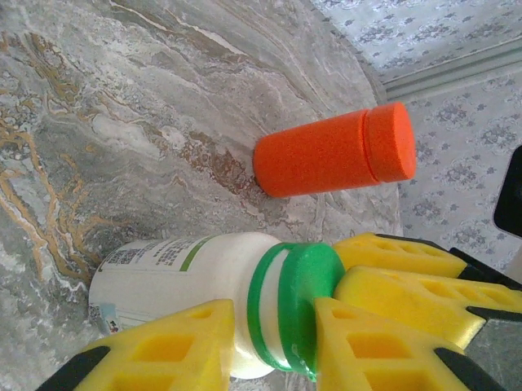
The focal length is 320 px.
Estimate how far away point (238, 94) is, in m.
0.25
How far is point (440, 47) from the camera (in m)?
0.52
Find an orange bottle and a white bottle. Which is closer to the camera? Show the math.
Orange bottle: at (326, 155), depth ≈ 21.4 cm
White bottle: at (179, 277), depth ≈ 10.8 cm
Compare the depths: 10.8 < 21.4
Closer to the camera: white bottle
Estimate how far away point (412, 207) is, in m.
0.62
